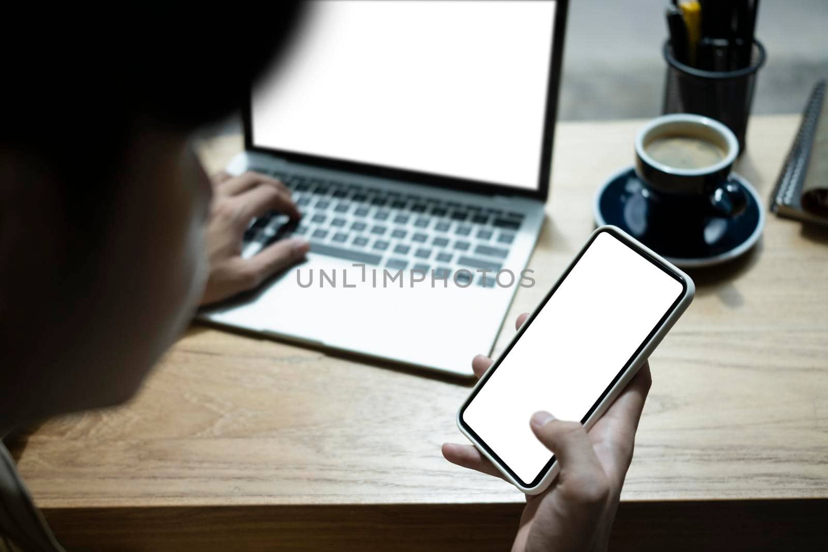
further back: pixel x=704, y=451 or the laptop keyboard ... laptop keyboard
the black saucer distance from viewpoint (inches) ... 42
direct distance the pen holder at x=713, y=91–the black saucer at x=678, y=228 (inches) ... 6
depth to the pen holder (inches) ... 45
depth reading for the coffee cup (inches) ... 43
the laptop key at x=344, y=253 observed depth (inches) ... 44
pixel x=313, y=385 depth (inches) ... 40
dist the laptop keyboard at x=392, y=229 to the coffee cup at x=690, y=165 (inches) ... 11
